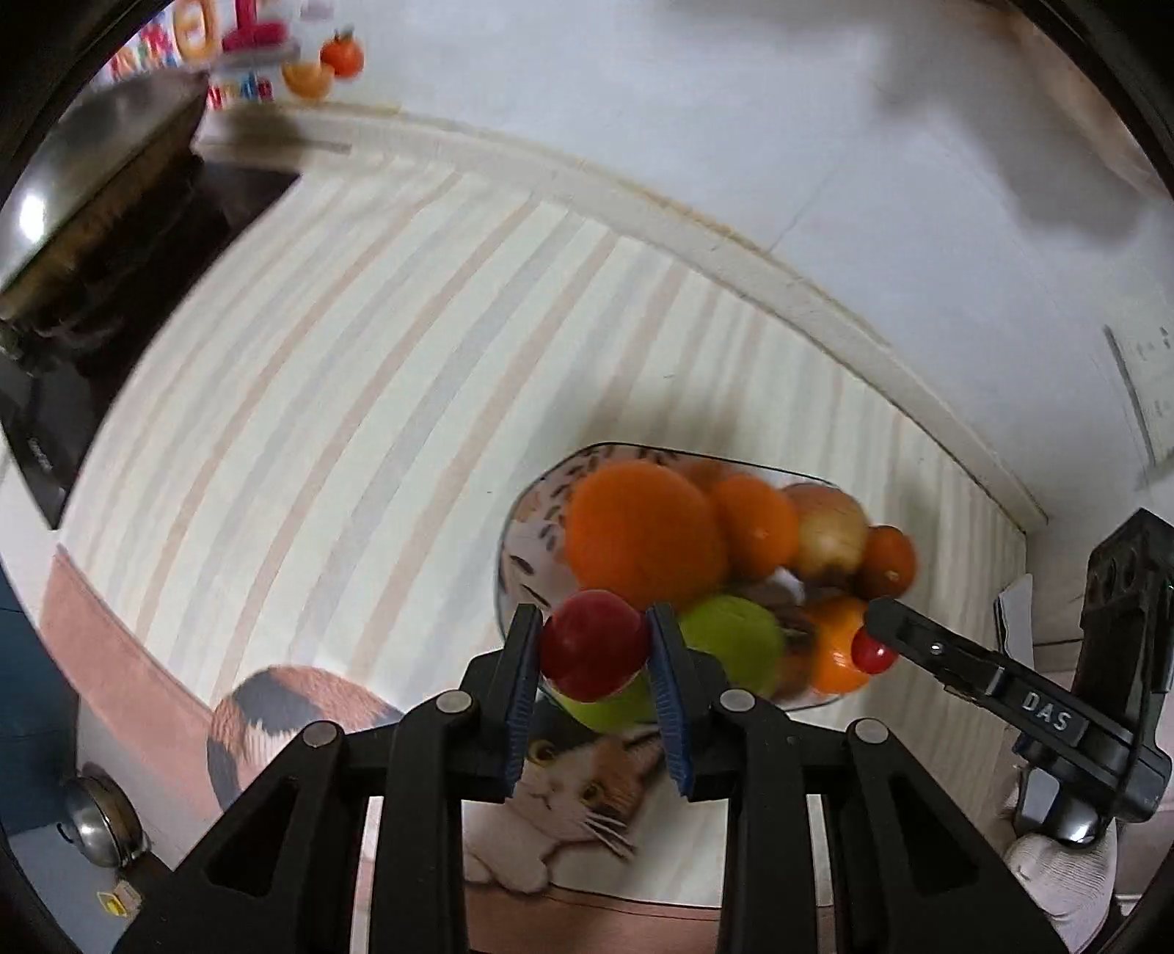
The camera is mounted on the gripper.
Question: How far away from the viewer does the yellowish apple @ (829, 531) sit?
Options: 523 mm | 238 mm | 353 mm
Answer: 238 mm

Question: How far away from the viewer does the green apple @ (734, 638) sit?
Options: 169 mm | 39 mm | 63 mm | 103 mm
Answer: 169 mm

Question: How far away from the viewer does the small red fruit sit?
Options: 110 mm | 73 mm | 48 mm | 166 mm
Answer: 110 mm

Question: How far away from the viewer does the patterned plate sit?
Options: 1631 mm | 236 mm | 856 mm | 449 mm
Answer: 236 mm

Question: Can you estimate how wide the small red fruit actually is?
Options: 9 mm | 15 mm | 27 mm
Answer: 27 mm

Question: what's the real distance the patterned plate @ (523, 543) to the green apple @ (734, 638)
Options: 181 mm | 119 mm
Answer: 119 mm

Question: So how far is the yellowish apple @ (829, 531) from the small red fruit @ (593, 644)?
Options: 190 mm | 91 mm
Answer: 190 mm

